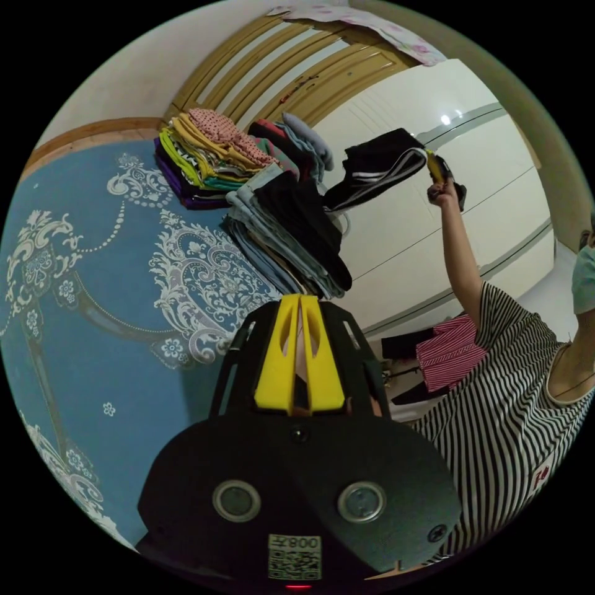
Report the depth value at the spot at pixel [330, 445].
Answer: 4.4 cm.
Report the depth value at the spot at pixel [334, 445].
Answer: 4.4 cm.
